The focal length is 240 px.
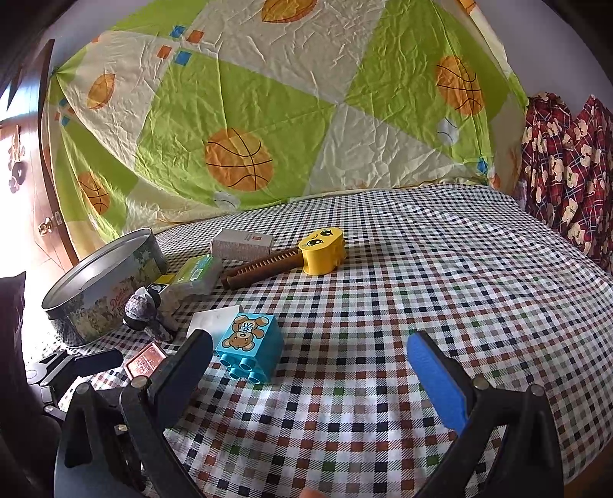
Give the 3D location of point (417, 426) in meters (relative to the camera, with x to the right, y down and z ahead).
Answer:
(0.060, 0.090, 0.097)

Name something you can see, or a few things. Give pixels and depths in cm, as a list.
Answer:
- blue bear block (249, 345): 13.9 cm

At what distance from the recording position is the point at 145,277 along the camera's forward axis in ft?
0.866

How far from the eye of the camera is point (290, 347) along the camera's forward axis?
0.170 metres

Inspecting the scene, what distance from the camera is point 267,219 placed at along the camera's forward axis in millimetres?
461

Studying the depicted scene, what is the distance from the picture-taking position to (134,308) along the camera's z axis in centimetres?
17.1

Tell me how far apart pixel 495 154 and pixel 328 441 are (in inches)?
25.24

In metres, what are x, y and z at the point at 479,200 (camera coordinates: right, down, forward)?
(0.336, -0.126, 0.364)

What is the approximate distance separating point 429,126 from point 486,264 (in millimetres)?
371

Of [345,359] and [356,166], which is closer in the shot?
[345,359]

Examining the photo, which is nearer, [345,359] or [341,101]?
[345,359]

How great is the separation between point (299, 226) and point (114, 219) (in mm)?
592

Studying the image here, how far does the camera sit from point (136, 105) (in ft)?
1.203

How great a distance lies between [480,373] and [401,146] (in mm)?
471

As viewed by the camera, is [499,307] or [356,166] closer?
[499,307]

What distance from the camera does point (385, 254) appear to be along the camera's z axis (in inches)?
10.45

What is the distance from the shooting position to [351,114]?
1.353ft

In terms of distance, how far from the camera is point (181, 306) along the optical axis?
0.242 meters
